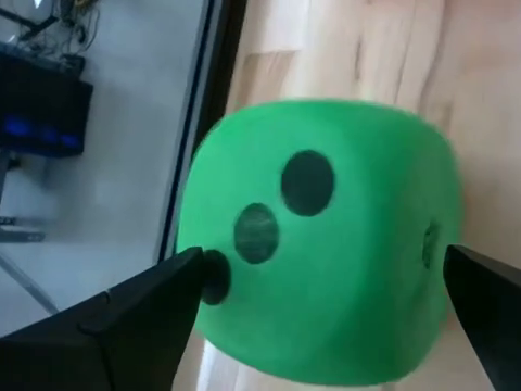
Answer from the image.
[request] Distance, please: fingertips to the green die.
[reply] 31 mm
